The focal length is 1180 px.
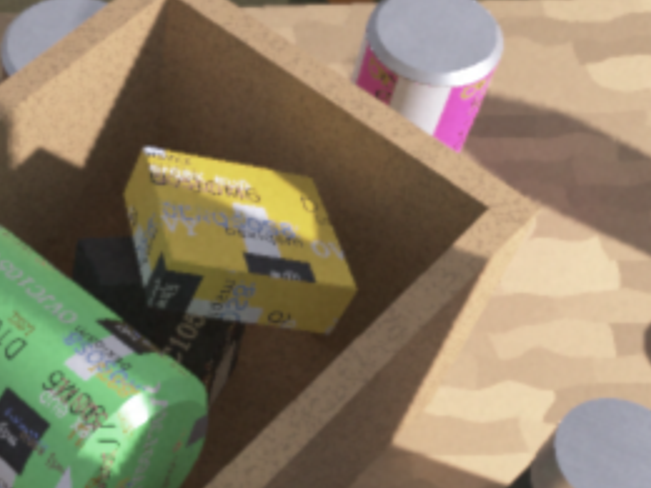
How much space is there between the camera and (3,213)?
53.8cm

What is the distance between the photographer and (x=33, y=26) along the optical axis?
69.9 centimetres

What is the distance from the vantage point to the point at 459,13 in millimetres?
628

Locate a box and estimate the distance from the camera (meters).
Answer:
(236, 244), 0.482 meters

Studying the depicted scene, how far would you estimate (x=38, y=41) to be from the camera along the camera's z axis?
0.693 m

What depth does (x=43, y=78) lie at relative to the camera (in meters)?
0.502

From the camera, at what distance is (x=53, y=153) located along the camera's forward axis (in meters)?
0.543

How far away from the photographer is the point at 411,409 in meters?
0.599

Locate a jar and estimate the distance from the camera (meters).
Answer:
[16,376], 0.389 meters
